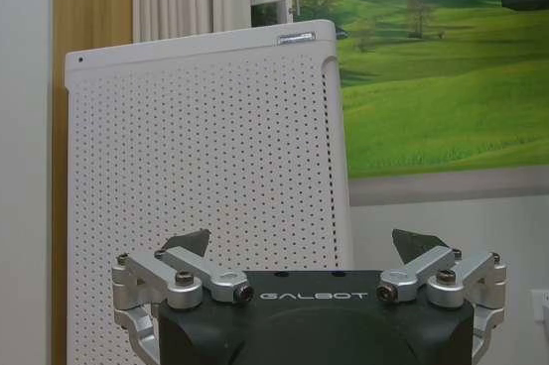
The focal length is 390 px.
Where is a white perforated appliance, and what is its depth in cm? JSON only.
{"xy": [212, 132], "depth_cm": 72.4}
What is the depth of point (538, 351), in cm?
105.6
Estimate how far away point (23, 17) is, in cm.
84.1
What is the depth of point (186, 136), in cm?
73.4
